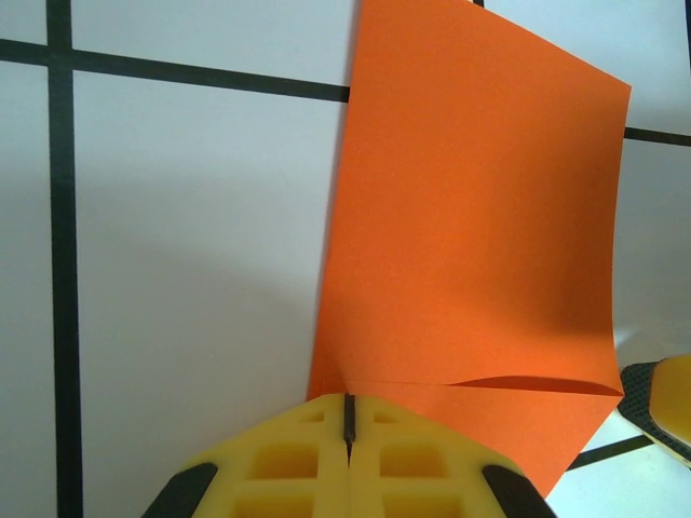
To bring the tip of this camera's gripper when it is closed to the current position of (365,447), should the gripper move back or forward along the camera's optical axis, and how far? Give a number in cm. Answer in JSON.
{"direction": "back", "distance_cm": 2.4}

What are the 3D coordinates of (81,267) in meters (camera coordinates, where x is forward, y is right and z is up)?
(0.079, -0.049, -0.001)

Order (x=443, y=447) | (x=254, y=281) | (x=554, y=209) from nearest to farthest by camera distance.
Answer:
(x=443, y=447) → (x=254, y=281) → (x=554, y=209)

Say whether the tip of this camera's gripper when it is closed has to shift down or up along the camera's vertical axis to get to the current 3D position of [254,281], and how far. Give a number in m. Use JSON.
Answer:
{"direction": "up", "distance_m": 0.030}

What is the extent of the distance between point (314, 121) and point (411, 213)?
0.103ft

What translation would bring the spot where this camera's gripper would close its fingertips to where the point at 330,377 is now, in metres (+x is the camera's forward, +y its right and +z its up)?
(0.001, -0.004, 0.009)

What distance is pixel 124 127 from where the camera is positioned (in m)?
0.083

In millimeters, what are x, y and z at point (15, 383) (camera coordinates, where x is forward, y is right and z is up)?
(74, -57, -21)

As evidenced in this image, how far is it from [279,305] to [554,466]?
3.50 inches

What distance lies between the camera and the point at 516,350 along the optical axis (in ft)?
0.374

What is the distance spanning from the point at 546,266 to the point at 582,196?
2.7 centimetres

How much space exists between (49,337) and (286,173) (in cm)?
5.6

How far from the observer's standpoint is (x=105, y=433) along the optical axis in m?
0.079

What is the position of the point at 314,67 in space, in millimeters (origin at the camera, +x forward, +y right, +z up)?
(99, -7, 45)

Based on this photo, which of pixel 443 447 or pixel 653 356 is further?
pixel 653 356

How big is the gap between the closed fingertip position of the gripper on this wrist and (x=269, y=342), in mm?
24

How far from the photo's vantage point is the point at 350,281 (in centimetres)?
9.7

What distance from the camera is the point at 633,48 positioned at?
144mm

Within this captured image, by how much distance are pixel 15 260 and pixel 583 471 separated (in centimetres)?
15.2

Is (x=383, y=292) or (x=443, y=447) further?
(x=383, y=292)

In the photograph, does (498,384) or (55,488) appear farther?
(498,384)

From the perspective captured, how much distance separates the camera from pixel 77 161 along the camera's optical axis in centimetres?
7.9

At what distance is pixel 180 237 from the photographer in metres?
0.086

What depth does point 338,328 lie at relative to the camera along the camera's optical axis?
95 mm

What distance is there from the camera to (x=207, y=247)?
88mm

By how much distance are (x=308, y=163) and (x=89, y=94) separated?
1.76 inches

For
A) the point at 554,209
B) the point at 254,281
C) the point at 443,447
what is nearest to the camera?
the point at 443,447
